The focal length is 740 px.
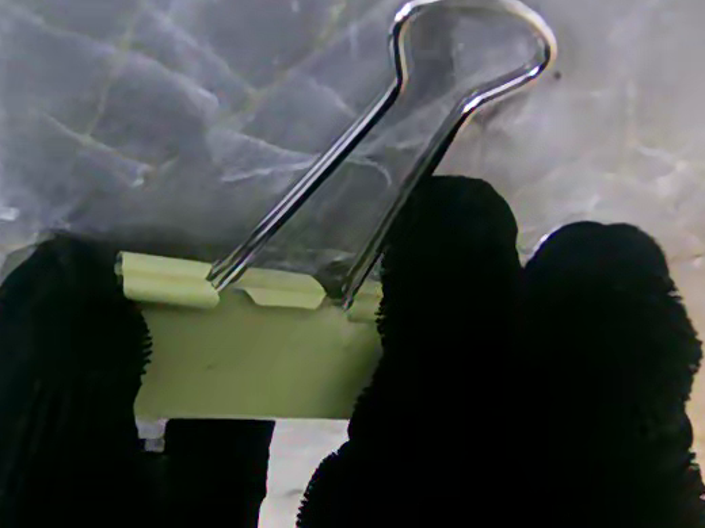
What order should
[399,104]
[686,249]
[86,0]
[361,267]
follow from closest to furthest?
[86,0] < [399,104] < [361,267] < [686,249]

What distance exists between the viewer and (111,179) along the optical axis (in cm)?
10.0

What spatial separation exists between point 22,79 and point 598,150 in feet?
0.256

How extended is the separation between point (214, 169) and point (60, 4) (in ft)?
0.102

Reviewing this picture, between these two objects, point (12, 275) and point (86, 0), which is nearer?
point (86, 0)

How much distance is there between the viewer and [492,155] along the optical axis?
10.9cm

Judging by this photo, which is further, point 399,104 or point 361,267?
point 361,267

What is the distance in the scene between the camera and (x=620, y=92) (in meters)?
0.101

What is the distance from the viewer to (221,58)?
85mm

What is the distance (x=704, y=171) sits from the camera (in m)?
0.122

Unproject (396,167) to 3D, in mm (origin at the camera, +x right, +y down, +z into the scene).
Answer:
(6, -13, 107)

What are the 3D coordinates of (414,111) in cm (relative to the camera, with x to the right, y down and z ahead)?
(0.8, -1.9, 9.8)

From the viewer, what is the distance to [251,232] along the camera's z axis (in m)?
0.114

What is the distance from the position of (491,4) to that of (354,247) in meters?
0.045

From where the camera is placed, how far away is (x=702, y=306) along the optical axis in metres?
0.172

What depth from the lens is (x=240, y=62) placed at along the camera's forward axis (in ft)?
0.282

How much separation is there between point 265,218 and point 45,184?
3.1 centimetres

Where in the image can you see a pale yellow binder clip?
[256, 333]
